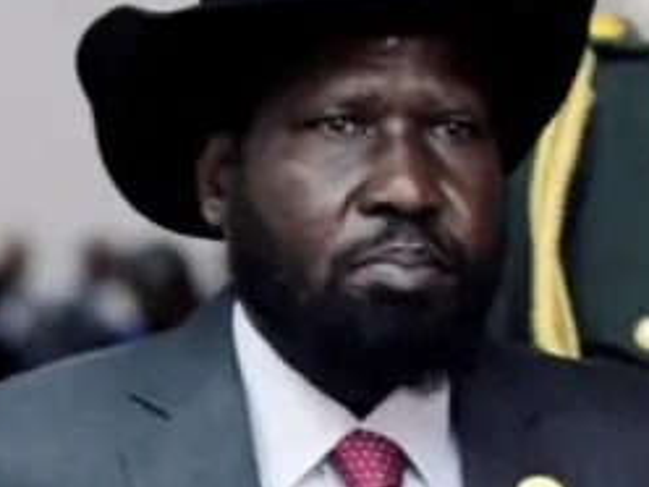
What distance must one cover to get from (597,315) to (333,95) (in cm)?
124

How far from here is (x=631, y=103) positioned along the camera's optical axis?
4674mm

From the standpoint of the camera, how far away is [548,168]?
4.48m

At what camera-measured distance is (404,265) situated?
320 centimetres

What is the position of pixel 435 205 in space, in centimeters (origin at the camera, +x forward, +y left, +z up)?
(319, -6, 2)

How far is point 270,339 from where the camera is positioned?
3364 mm

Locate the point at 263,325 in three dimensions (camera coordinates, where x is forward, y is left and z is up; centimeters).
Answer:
(337, 4, -5)

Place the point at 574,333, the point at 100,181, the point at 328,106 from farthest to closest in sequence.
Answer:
the point at 100,181, the point at 574,333, the point at 328,106

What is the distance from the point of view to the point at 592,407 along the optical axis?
348 cm

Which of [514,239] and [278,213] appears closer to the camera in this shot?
[278,213]

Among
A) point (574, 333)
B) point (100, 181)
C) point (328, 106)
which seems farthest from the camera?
point (100, 181)

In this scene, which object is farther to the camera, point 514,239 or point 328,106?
point 514,239

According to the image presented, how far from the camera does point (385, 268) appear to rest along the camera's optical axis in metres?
3.20

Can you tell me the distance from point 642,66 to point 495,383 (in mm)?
1274

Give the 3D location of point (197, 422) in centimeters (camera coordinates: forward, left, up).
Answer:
(333, 7, -11)

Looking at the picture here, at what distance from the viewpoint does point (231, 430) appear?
333cm

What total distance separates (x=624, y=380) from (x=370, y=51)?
39 centimetres

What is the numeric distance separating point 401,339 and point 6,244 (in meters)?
11.6

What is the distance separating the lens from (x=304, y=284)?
10.7ft

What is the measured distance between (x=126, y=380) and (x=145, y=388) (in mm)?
22

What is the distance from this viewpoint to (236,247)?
336cm

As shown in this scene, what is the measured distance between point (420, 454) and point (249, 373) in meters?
0.12

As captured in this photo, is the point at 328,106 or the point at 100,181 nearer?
the point at 328,106
